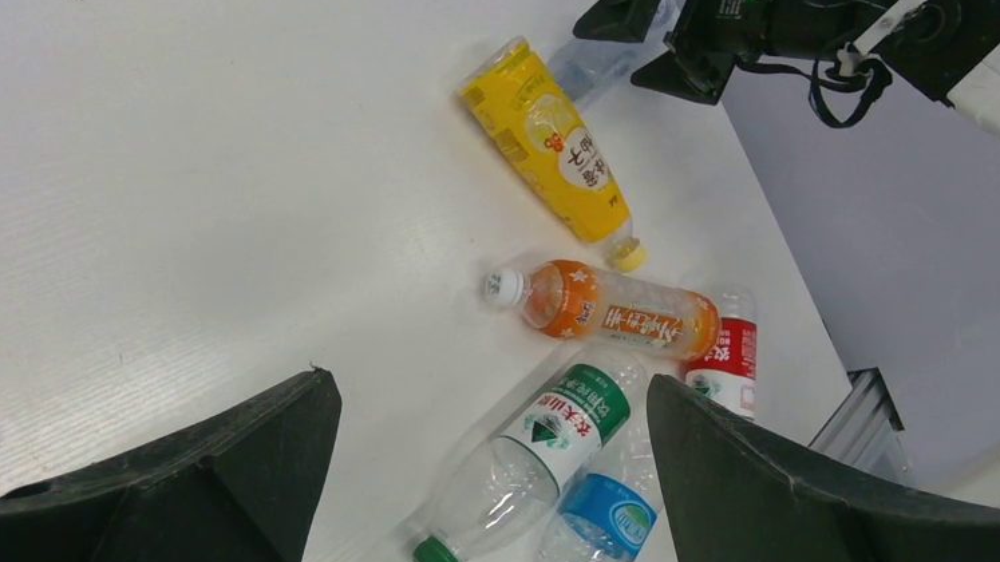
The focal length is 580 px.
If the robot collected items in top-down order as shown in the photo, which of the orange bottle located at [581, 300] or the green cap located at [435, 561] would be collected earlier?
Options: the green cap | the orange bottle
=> the orange bottle
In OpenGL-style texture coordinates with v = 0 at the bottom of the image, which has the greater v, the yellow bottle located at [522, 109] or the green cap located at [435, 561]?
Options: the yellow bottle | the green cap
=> the yellow bottle
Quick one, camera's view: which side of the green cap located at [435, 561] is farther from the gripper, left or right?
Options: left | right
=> left
